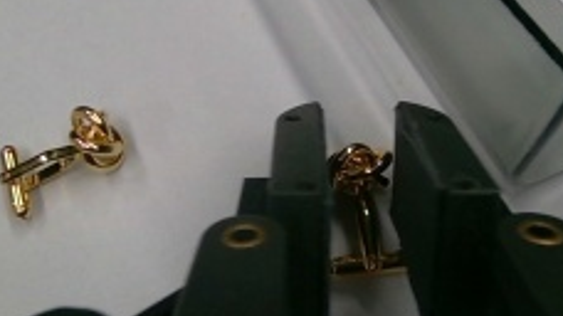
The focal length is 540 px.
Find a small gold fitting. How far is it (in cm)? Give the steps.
Pixel: (97, 141)
Edges: (8, 186), (112, 129)
Span in pixels = √((112 − 8)² + (186 − 129)²) = 119 px
Real span ≈ 2.4 cm
Distance = focal length × real span ÷ span in pixels = 540 × 2.4 ÷ 119 = 10.9 cm
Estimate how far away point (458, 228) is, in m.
0.069
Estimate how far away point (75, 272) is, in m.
0.104
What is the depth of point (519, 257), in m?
0.060
